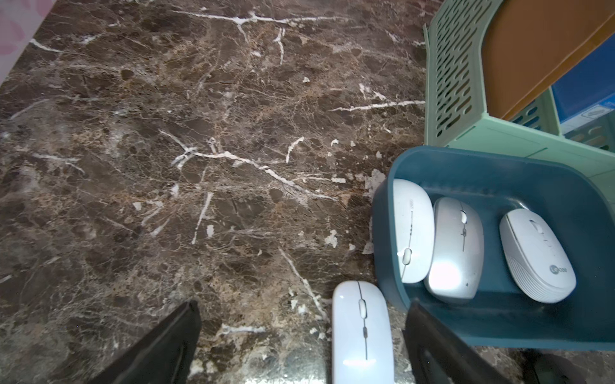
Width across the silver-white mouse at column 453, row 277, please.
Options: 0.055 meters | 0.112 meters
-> 0.055 meters
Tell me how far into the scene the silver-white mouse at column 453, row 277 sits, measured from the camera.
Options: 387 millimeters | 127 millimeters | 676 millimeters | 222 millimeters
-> 222 millimeters
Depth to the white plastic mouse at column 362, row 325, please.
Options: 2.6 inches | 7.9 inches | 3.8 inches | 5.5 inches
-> 7.9 inches
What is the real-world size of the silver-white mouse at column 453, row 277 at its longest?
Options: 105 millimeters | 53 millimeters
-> 105 millimeters
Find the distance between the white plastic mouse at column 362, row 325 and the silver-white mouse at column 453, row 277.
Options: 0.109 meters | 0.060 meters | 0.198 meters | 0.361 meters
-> 0.109 meters
